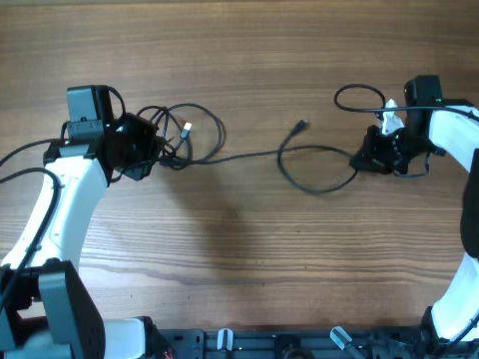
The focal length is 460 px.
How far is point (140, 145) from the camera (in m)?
0.742
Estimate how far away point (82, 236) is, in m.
0.517
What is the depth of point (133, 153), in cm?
72.5
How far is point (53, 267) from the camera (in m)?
0.426
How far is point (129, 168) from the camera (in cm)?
77.5
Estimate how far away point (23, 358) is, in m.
0.434
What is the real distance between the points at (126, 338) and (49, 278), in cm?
24.5
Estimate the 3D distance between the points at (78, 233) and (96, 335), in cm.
11.2
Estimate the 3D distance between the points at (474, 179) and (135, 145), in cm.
49.7
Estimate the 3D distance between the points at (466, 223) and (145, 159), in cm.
50.0
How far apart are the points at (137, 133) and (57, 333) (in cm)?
39.5
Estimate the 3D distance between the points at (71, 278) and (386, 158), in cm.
59.2
